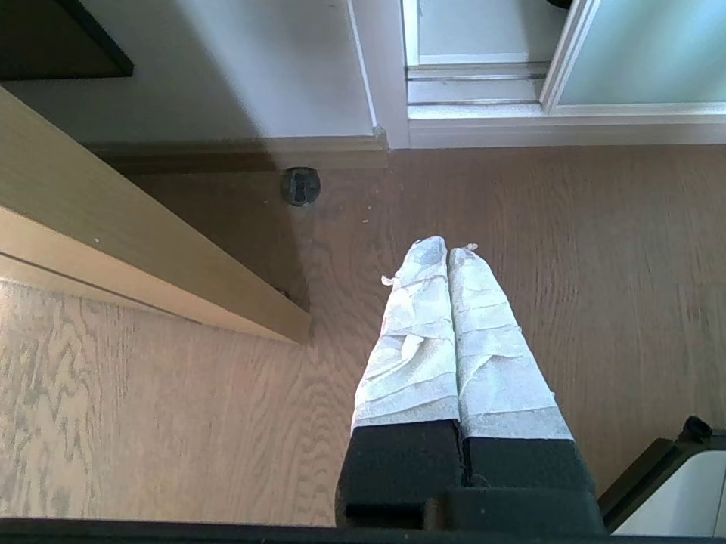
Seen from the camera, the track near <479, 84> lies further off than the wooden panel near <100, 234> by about 0.439 m.
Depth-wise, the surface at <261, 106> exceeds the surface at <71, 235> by 0.393 m.
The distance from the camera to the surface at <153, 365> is 0.732 m.
